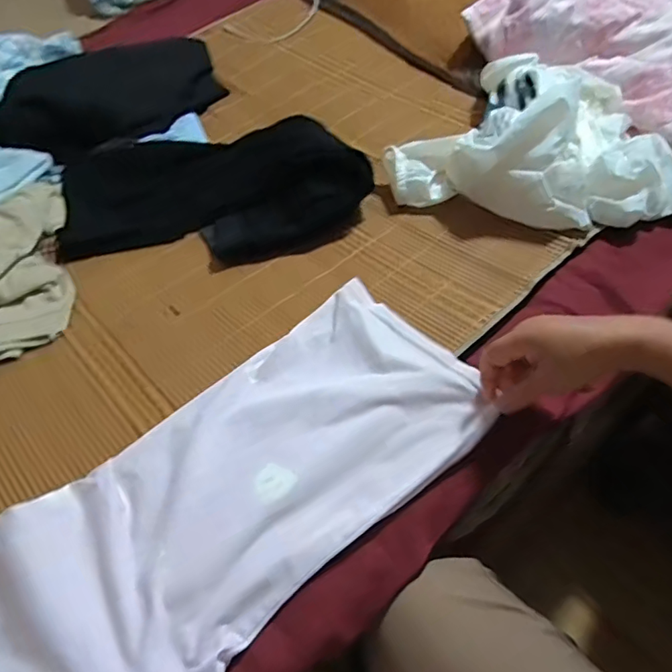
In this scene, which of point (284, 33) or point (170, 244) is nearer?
point (170, 244)

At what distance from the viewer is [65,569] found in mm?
431

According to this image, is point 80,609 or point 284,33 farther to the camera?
point 284,33

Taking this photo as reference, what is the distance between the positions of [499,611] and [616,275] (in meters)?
0.40

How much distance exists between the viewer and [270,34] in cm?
114.7

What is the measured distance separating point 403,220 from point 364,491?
0.41 metres

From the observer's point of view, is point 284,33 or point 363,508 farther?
point 284,33

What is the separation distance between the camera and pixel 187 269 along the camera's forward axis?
2.371 feet

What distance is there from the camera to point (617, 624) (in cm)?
72.8

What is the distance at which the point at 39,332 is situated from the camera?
66.1 centimetres

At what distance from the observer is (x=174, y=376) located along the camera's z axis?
1.974 ft

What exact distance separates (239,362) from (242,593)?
10.50 inches

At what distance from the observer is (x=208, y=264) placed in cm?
72.7

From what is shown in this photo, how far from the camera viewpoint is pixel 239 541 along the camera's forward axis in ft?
1.44

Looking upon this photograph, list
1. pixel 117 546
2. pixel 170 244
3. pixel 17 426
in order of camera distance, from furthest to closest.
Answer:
pixel 170 244 → pixel 17 426 → pixel 117 546

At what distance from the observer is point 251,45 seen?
1121 millimetres

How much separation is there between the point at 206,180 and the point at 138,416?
0.42 m

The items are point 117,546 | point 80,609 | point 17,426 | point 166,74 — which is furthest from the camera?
point 166,74

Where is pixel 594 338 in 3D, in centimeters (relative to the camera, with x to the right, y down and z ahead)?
(21.4, 0.4, 42.3)

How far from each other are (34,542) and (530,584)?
726 mm

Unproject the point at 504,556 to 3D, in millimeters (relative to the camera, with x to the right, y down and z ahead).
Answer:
(283, 372, 825)

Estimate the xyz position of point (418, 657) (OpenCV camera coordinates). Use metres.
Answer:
(0.073, 0.285, 0.425)

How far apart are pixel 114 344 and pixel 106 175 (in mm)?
398
